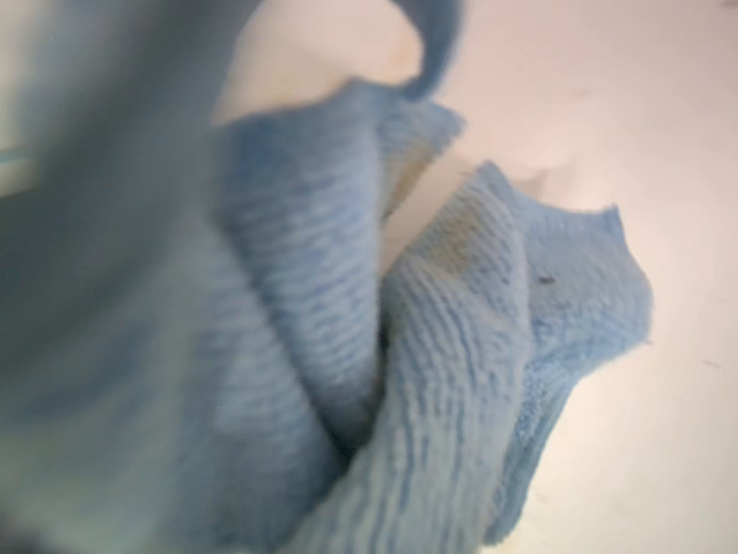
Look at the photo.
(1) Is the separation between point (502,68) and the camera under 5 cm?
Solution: No.
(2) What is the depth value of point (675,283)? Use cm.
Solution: Around 14.9 cm.
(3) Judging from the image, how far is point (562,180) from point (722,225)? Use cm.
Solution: Around 8.9 cm.
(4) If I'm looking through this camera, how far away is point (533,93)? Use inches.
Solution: Around 5.1 in.
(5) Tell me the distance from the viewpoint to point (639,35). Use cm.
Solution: Around 13.6 cm.
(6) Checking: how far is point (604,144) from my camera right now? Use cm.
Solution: Around 13.6 cm.
